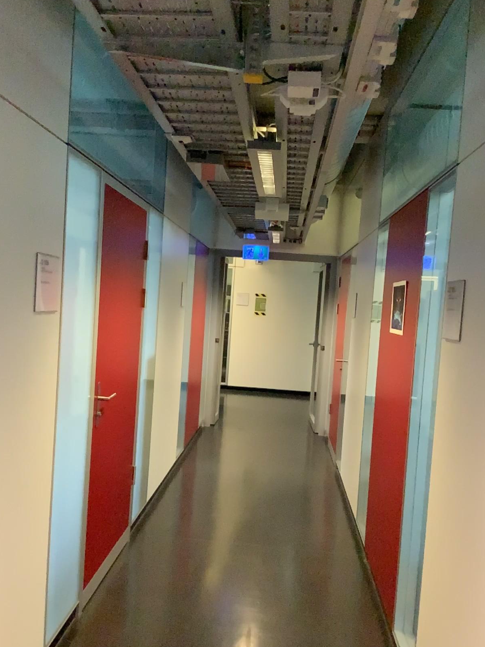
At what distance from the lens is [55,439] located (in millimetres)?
2600

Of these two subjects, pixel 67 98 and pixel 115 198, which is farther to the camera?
pixel 115 198

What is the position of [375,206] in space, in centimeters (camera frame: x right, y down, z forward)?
(98, -86, 474)

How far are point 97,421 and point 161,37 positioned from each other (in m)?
2.06

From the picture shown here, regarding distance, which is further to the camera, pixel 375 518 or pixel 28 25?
pixel 375 518

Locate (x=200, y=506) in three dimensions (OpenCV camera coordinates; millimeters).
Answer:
(-315, 1368, 4793)

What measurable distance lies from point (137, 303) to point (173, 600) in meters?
1.58

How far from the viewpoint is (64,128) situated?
249 cm

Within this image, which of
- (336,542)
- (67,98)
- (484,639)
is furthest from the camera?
(336,542)

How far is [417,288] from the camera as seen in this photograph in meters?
3.21

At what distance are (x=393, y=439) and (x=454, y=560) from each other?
51.5 inches

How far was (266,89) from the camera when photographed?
2203mm

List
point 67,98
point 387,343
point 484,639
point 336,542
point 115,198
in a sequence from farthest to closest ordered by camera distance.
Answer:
1. point 336,542
2. point 387,343
3. point 115,198
4. point 67,98
5. point 484,639

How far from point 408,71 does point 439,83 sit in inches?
11.8

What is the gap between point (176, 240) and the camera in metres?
4.97

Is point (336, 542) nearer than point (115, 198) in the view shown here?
No

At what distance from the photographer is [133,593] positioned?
3.32m

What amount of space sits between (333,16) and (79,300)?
1653 mm

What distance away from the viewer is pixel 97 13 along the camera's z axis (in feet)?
5.65

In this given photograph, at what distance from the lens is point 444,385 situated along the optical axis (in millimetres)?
2309

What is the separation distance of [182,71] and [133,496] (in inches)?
122

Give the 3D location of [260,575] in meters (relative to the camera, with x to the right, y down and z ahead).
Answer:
(0.11, 1.44, 3.66)

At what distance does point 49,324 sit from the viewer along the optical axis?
2.42 meters
